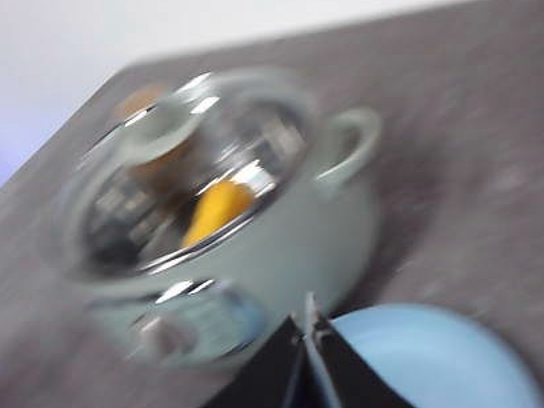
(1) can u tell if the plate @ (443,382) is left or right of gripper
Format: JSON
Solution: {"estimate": "right"}
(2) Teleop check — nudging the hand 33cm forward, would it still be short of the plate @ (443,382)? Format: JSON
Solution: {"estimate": false}
